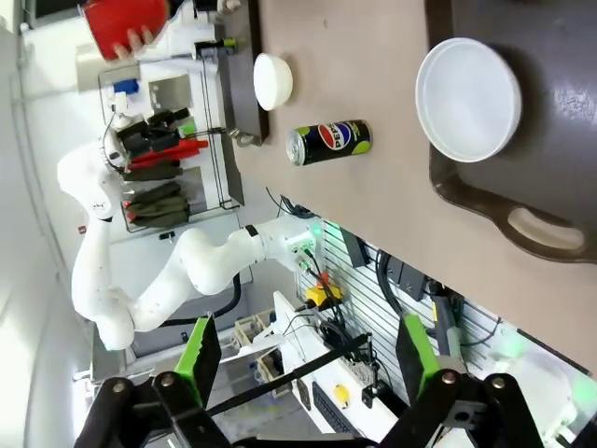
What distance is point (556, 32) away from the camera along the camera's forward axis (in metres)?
0.19

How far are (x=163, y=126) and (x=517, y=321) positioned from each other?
2.383 ft

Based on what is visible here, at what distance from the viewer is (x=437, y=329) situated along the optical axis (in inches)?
23.38

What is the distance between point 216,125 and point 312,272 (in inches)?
125.86

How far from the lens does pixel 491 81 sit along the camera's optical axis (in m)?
0.27

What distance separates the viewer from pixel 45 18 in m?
2.16

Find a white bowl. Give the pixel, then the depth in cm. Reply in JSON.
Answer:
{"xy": [468, 99], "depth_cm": 30.2}

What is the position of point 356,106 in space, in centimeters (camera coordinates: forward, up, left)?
(48.3, 18.6, -8.7)

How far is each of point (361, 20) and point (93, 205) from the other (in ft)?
2.14

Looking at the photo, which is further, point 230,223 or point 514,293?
point 230,223

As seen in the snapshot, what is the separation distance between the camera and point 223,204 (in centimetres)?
424.1

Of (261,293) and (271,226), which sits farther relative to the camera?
(261,293)

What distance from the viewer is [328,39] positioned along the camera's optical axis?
48.6 centimetres

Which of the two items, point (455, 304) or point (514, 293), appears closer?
point (514, 293)

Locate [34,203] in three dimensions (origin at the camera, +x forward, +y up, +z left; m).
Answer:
(2.628, 0.273, 2.624)

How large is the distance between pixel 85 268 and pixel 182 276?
0.912 ft

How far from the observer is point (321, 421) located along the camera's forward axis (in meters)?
1.22

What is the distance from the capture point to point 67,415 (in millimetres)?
2149
